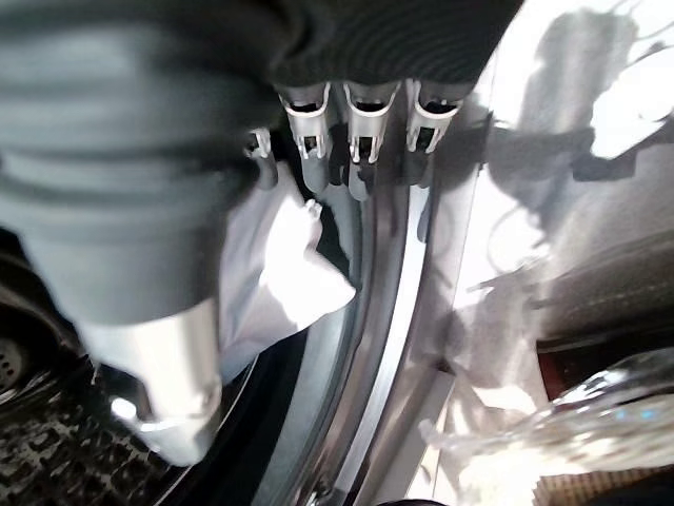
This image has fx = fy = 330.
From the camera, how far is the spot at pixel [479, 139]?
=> About 15.9 in.
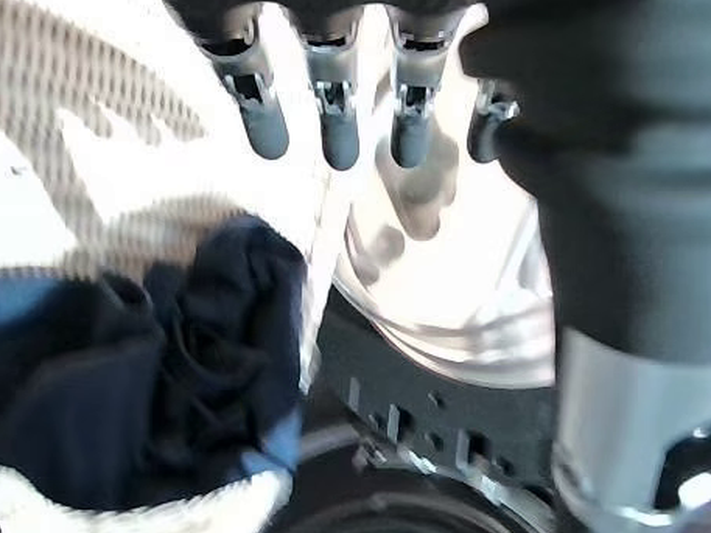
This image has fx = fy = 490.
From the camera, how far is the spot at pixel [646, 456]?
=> About 2.8 in.
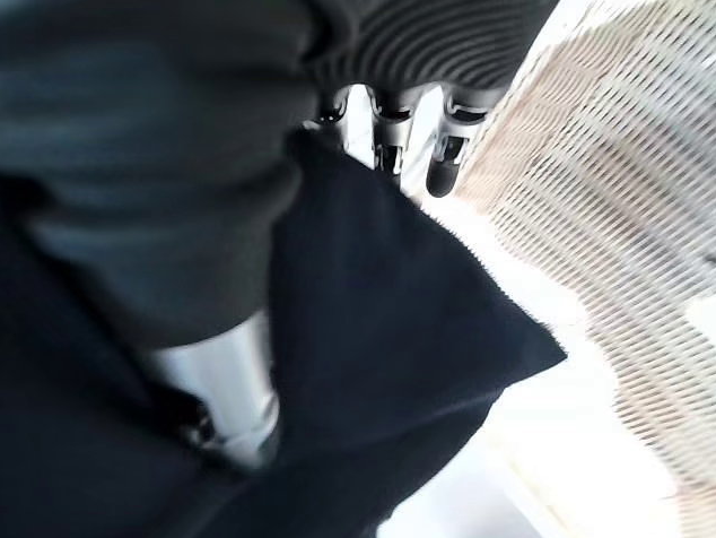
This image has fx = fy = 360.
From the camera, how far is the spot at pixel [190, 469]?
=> About 2.9 in.
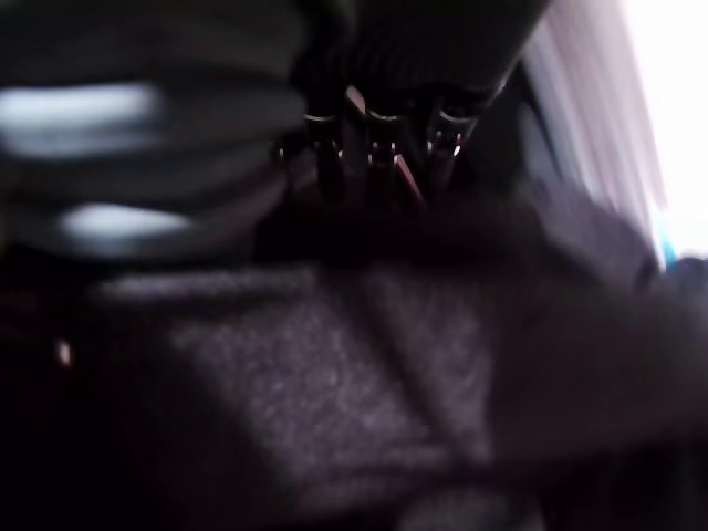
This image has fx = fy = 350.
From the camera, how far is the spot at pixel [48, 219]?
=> About 2.6 in.
